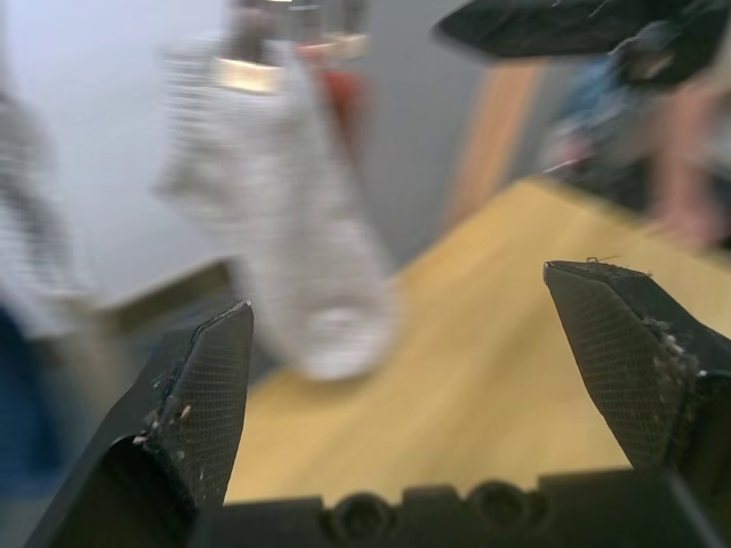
Between the spot at (438, 254) and the spot at (248, 320), which is further from where the shot was taken?
Options: the spot at (248, 320) | the spot at (438, 254)
the spot at (438, 254)
Between the spot at (568, 249) and the spot at (692, 338), which is further from where the shot was taken?
Options: the spot at (692, 338) | the spot at (568, 249)
the spot at (568, 249)
Between the spot at (131, 489) and the spot at (227, 417), which is further from where the shot was taken?
Options: the spot at (131, 489) | the spot at (227, 417)
the spot at (227, 417)
Distance of the spot at (712, 400) from the lens?
Options: 1.4 centimeters | 6.0 centimeters | 2.9 centimeters | 0.7 centimeters
6.0 centimeters
